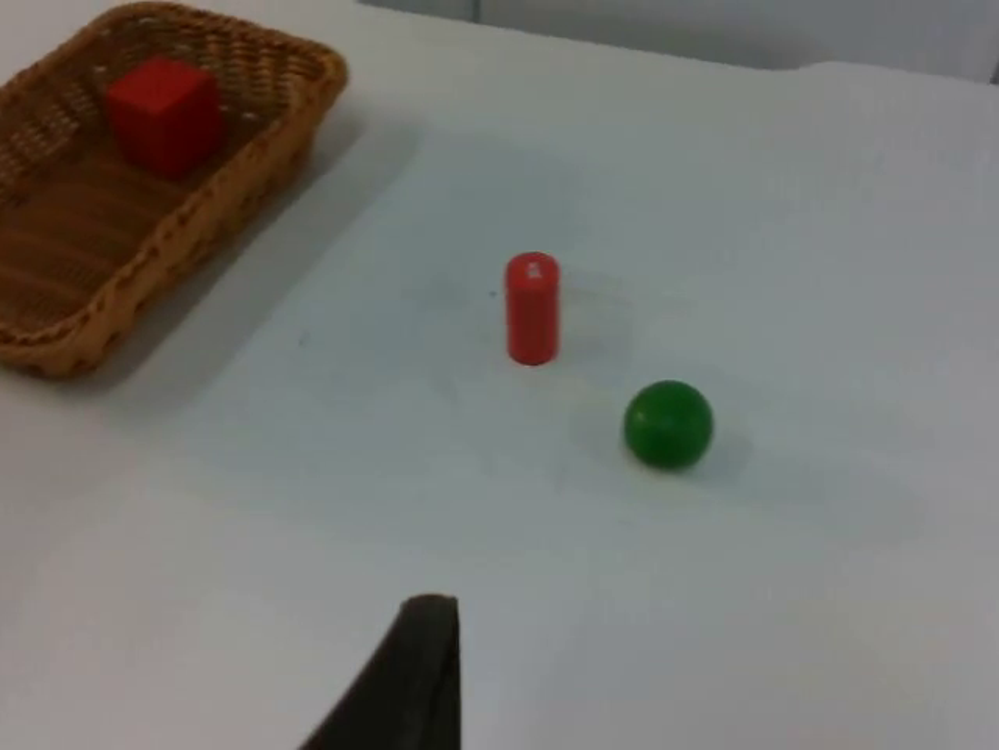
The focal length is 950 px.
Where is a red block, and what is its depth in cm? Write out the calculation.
Pixel: (164, 116)
Edge pixels: (121, 147), (216, 84)
Size in the image = √((216 - 121)² + (147 - 84)²) = 114 px
Actual size ≈ 7.3 cm
Depth = focal length · actual size / size in the image = 950 · 7.3 / 114 = 60.8 cm
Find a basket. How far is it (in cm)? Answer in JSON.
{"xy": [102, 235], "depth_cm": 58.4}
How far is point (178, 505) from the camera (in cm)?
47.1
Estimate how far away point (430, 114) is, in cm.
68.5
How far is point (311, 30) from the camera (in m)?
0.77
